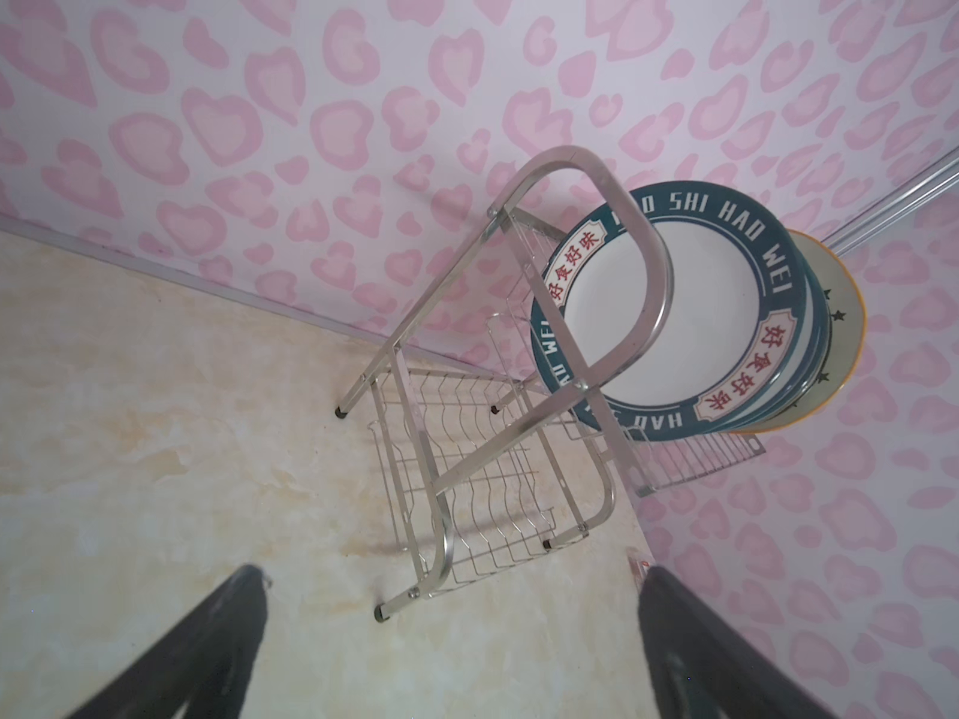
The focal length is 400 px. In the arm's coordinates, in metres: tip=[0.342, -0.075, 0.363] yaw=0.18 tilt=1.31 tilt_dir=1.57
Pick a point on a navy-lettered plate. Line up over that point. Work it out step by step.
Navy-lettered plate: pixel (716, 358)
Where the gripper would land: below the image
Offset right in the image ≈ 0.236 m
Offset up in the image ≈ 0.187 m
Image right, in the arm's axes = (cos(yaw), sin(yaw)) = (cos(0.18), sin(0.18)) = (0.984, 0.179)
Image up, in the arm's axes = (-sin(yaw), cos(yaw)) = (-0.179, 0.984)
Move = offset right · image right + offset up · image up = 0.236 · (0.984, 0.179) + 0.187 · (-0.179, 0.984) = (0.199, 0.226) m
Target = tip + move = (0.342, -0.075) + (0.199, 0.226) = (0.541, 0.151) m
Length of the move = √(0.199² + 0.226²) = 0.301 m
Lined up already (within 0.02 m)? 0.301 ≥ 0.02, so no
